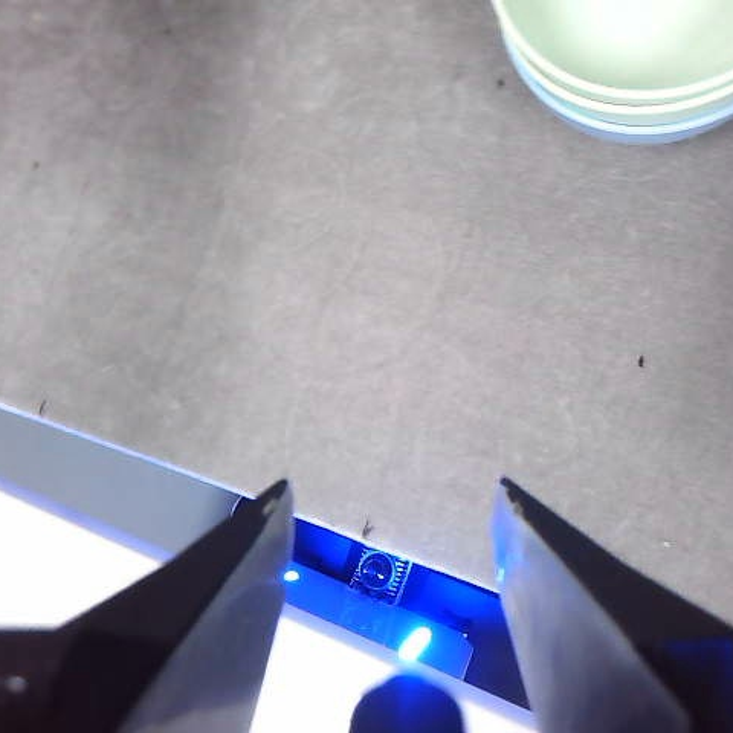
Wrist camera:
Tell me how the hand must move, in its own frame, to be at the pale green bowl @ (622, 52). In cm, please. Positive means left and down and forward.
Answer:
[-12, -9, 27]
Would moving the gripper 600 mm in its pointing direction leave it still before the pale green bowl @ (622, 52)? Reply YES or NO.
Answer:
NO
